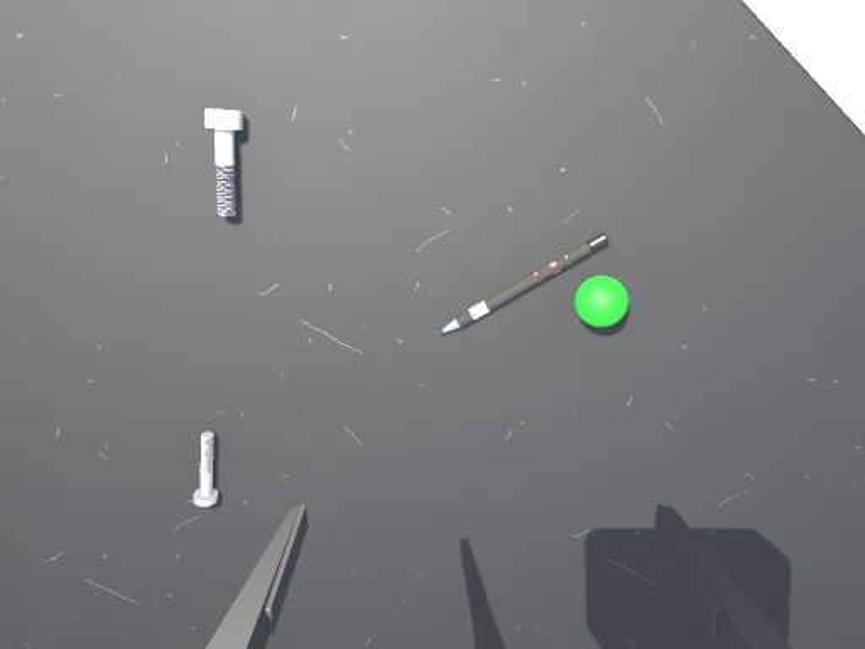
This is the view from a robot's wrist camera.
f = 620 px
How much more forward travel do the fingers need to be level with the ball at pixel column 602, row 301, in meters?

Approximately 0.183 meters.

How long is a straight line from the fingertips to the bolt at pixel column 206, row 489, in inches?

About 11.5 inches straight-line.

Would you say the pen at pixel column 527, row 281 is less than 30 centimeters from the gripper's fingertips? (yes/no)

yes

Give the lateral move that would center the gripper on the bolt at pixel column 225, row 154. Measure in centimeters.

12.5 centimeters left.

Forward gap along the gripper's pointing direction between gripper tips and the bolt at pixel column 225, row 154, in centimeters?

About 20.0 centimeters along the axis.

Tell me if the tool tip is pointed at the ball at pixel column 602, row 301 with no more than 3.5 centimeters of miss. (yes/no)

no

